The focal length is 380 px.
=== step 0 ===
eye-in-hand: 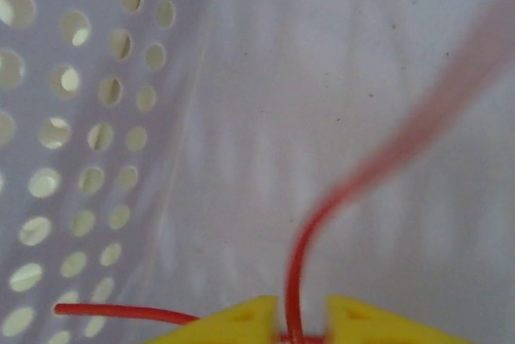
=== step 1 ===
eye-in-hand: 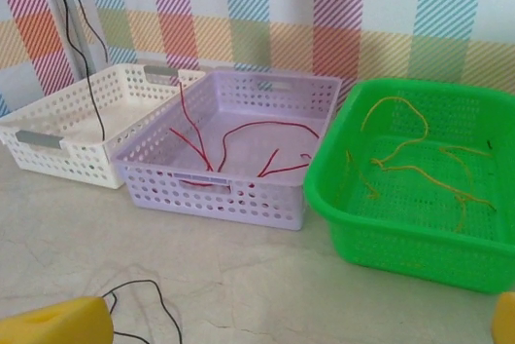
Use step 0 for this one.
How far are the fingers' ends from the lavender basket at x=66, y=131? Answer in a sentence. The distance from the fingertips to the lavender basket at x=66, y=131 is 8.2cm.
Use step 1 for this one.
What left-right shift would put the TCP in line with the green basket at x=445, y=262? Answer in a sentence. The horizontal offset in the image from the tool tip to the green basket at x=445, y=262 is 14.2cm to the right.
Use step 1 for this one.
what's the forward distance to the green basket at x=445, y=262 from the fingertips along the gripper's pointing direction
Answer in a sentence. The approach-axis offset between the TCP and the green basket at x=445, y=262 is 22.2cm.
